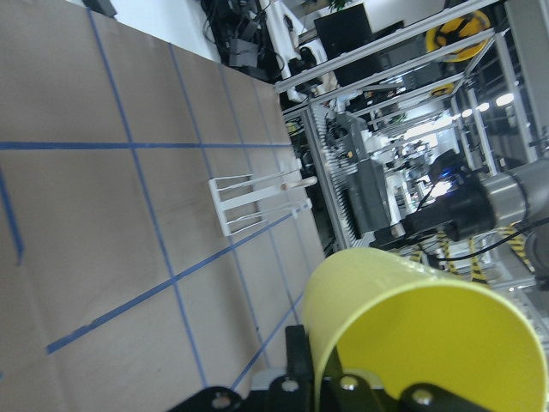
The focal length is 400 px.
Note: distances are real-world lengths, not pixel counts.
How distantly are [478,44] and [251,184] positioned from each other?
1387 mm

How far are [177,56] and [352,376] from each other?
93.0cm

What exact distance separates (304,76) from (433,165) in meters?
0.938

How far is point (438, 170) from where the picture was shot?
640 millimetres

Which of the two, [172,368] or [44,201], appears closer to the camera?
[44,201]

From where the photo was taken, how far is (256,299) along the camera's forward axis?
94.4cm

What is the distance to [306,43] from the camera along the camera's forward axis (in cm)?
255.3

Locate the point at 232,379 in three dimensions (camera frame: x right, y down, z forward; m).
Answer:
(-0.084, 0.331, 0.764)

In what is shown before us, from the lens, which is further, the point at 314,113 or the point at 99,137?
the point at 314,113

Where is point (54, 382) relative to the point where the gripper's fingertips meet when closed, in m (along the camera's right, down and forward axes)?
(-0.260, 0.137, 0.280)

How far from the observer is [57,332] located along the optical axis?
0.461 m

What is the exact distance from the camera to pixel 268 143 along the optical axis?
133.5 cm

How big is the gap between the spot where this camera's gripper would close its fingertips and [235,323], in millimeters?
703

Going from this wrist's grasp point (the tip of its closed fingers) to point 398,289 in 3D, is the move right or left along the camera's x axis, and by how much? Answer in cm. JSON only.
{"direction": "right", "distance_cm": 2.5}

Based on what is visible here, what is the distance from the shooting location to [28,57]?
0.531m

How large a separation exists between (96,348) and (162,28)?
0.812 meters

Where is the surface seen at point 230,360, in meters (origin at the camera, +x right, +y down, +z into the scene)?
(-0.091, 0.299, 0.776)

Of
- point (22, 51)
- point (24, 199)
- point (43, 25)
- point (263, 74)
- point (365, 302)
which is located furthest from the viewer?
point (263, 74)

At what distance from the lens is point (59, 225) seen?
50.4 cm

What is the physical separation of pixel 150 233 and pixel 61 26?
1.129 feet

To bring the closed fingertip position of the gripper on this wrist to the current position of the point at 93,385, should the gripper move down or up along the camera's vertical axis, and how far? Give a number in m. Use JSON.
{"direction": "down", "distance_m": 0.160}

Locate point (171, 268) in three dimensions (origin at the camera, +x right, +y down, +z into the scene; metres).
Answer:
(-0.182, 0.105, 0.686)

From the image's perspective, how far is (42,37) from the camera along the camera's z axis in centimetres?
56.3

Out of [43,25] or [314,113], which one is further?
[314,113]

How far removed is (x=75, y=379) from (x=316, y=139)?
5.797 feet

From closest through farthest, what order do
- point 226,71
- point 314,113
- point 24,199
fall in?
point 24,199 < point 226,71 < point 314,113

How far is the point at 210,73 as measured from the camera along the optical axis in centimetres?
106.0
